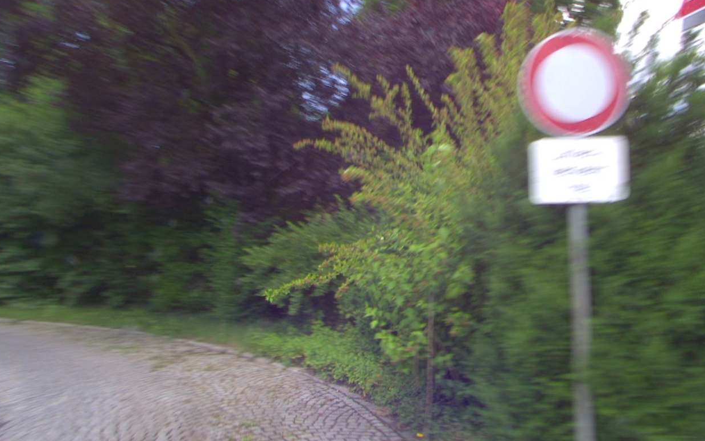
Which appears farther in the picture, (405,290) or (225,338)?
(225,338)

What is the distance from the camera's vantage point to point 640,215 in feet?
10.4

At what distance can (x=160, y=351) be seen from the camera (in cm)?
933

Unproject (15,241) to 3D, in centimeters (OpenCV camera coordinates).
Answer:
(-882, 55, 1576)

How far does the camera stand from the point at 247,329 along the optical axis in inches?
398

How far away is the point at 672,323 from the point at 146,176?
10991 millimetres

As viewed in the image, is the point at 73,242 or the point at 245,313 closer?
the point at 245,313

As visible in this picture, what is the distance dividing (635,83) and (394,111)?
305 centimetres

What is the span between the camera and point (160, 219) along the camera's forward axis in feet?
45.2

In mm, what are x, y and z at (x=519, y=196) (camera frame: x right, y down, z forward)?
(1161, -163, 3788)

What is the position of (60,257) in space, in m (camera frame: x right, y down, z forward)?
(-7.49, 0.94, 15.29)

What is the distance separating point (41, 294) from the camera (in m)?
15.7

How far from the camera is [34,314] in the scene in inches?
556

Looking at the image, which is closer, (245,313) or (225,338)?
(225,338)

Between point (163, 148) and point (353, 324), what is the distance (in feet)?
22.6

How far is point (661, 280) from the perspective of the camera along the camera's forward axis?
3081mm

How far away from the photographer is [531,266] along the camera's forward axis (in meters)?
3.38

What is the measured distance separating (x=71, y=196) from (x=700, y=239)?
12920mm

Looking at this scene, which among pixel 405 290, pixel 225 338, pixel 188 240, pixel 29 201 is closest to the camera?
pixel 405 290

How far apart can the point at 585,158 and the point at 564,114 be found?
0.88ft

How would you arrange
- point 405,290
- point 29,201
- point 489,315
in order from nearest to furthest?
point 489,315, point 405,290, point 29,201

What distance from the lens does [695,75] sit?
334 cm

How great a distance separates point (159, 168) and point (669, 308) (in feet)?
36.4
